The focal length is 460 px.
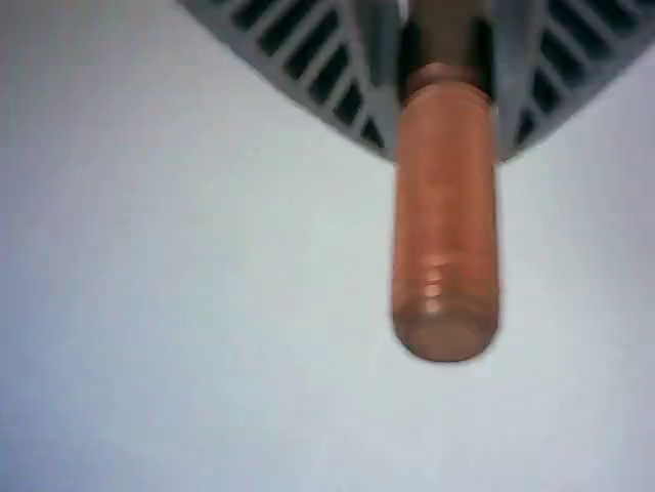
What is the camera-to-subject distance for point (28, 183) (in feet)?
0.621

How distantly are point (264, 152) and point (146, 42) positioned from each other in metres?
0.057

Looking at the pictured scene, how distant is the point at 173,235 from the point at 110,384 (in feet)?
0.309

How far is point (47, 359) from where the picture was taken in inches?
9.04

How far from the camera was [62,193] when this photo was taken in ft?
0.629

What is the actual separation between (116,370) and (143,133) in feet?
0.403

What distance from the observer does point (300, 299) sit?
8.63 inches

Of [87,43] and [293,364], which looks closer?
[87,43]

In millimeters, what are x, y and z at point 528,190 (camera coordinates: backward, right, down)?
(-198, 90, -21)

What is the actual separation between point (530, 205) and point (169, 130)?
15.3 cm

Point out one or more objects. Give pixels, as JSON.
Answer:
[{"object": "copper bolt", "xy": [445, 236]}]

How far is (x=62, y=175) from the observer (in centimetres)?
18.9

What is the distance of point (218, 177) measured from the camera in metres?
0.192

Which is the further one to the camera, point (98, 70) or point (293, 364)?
point (293, 364)

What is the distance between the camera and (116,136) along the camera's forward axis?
0.599 ft

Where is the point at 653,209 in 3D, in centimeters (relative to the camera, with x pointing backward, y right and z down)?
(-20.2, 14.6, -1.3)

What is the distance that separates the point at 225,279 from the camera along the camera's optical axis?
213 mm
